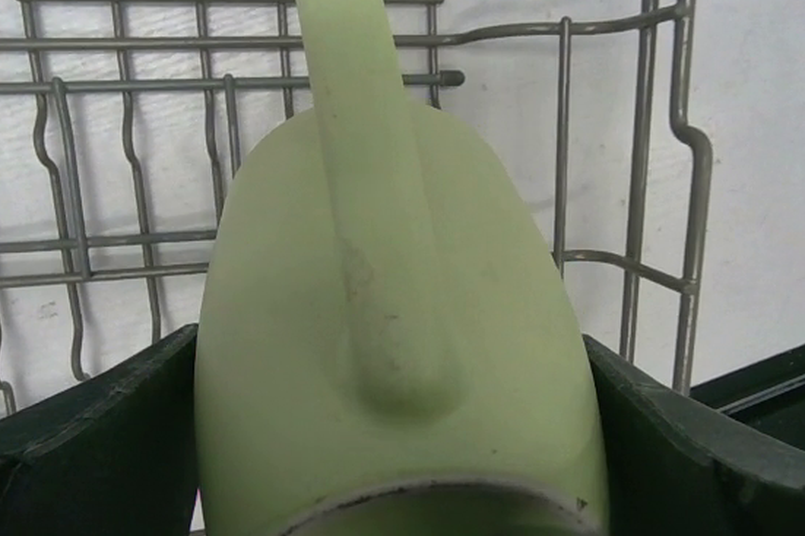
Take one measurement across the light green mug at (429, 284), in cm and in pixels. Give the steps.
Actual span ≈ 6.3 cm
Endpoints: (206, 284), (563, 284)
Span in the image = 563 - 206 = 357 px
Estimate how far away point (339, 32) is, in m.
0.092
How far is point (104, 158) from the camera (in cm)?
23.6
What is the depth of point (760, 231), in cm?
31.0
